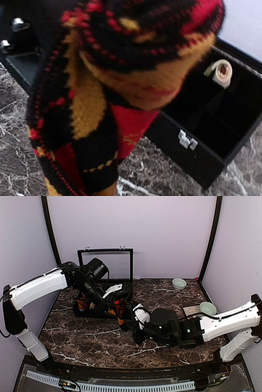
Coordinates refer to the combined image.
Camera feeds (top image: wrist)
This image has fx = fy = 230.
Q: The tight roll at 156,12 and the small white sock roll at 218,71: distance, in cm? Digits only.
A: 41.1
Q: distance the spot at pixel 98,118 and the spot at pixel 220,71
Measure in cm. Digits only.
A: 39.7
Q: Is it the tight roll at 156,12 or the small white sock roll at 218,71 that's farther from the camera?
A: small white sock roll
